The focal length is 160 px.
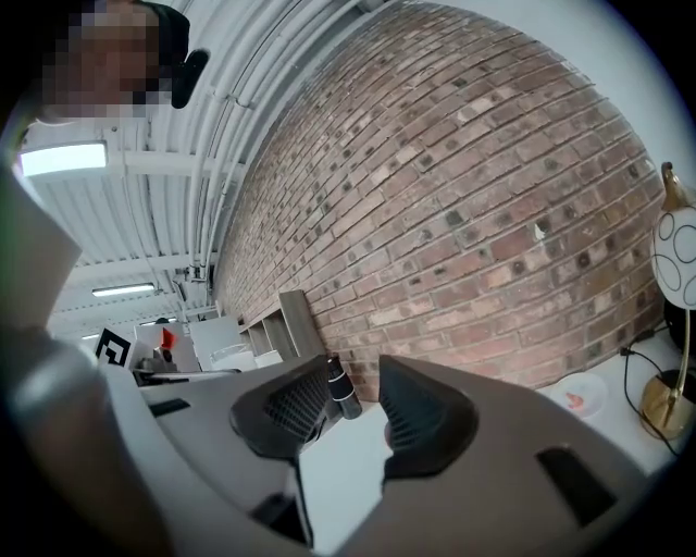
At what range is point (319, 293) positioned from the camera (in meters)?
0.71

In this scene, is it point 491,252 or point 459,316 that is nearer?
point 491,252

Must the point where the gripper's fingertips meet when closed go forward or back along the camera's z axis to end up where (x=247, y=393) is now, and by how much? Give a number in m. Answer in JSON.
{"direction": "back", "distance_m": 0.058}

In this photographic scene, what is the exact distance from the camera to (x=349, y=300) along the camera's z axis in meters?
0.61

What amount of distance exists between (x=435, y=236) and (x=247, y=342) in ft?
4.75

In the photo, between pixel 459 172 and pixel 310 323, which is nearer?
pixel 459 172

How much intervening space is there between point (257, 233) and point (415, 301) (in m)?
1.14

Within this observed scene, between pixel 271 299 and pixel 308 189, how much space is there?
0.73 meters

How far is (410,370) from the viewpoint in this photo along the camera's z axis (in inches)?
2.93

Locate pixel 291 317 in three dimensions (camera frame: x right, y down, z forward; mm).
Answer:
(-261, 169, 674)

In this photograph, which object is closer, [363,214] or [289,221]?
[363,214]

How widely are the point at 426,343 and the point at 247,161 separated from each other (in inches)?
75.62

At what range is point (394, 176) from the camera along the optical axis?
44.6 centimetres

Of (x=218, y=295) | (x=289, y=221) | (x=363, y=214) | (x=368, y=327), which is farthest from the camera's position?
(x=218, y=295)

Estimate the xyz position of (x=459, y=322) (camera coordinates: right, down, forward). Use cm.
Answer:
(28.3, 11.9, 38.6)

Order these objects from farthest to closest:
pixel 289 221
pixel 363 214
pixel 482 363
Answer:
pixel 289 221 → pixel 363 214 → pixel 482 363

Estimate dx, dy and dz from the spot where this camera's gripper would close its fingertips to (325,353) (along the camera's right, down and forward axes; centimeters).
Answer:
(-12.0, 29.8, 61.8)

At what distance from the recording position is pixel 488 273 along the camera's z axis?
13.10 inches

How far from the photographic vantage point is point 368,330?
0.57m

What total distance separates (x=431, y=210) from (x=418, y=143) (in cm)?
21.4

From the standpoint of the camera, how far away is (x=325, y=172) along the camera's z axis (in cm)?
60.7

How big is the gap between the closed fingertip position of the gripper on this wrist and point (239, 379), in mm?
66

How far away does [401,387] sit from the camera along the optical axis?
2.98 inches

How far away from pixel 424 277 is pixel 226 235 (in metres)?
2.22

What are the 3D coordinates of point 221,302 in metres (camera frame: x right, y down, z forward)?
(-2.302, 0.440, 2.422)

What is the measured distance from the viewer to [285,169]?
0.79 m

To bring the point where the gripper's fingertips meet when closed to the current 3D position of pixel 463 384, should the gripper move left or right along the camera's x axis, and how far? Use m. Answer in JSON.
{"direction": "right", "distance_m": 0.053}
